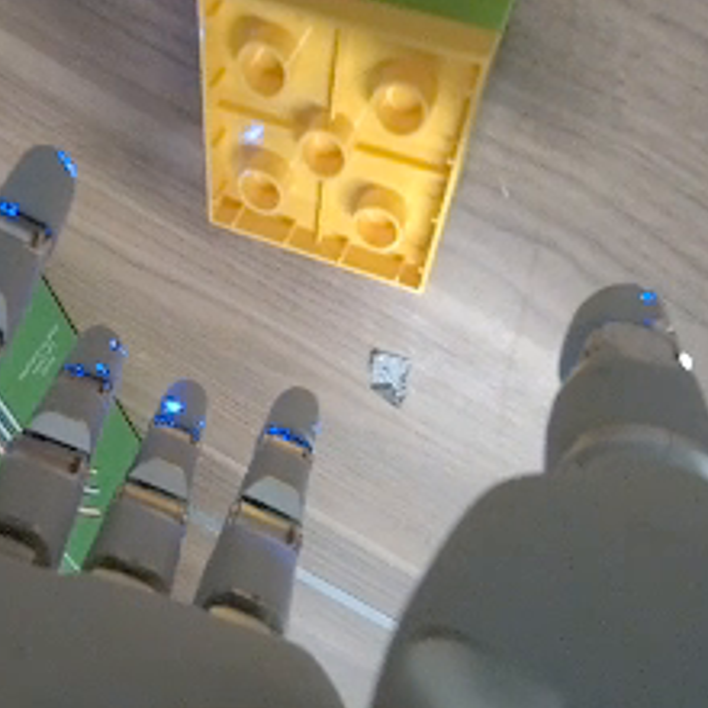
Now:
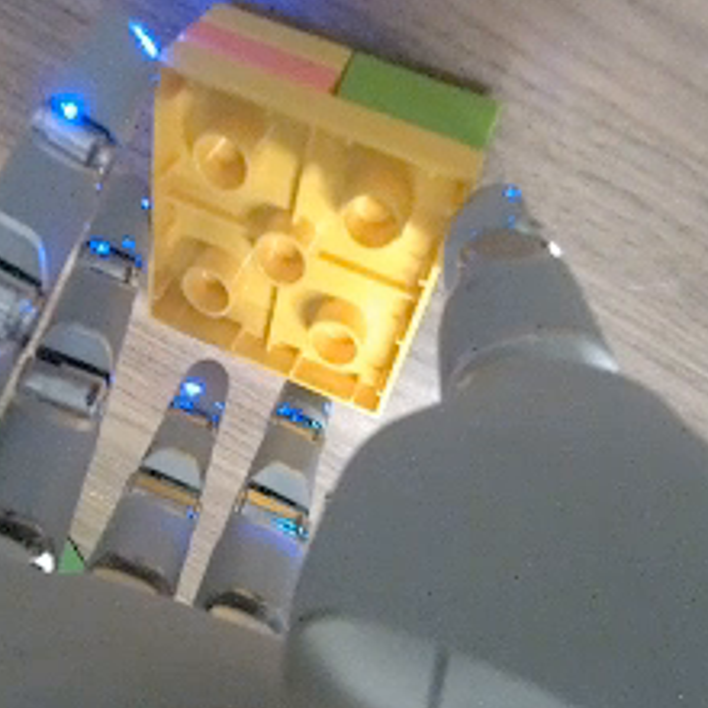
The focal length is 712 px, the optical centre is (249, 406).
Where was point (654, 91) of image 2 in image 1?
out of view
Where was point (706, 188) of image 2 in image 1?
out of view
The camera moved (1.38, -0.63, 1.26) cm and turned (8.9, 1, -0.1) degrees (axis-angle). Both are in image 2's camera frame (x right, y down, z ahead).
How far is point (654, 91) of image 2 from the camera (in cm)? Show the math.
Match in image 1: out of view, so can't triangulate
Depth ≈ 13.5 cm
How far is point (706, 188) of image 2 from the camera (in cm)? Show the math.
Match in image 1: out of view, so can't triangulate
Depth ≈ 14.2 cm
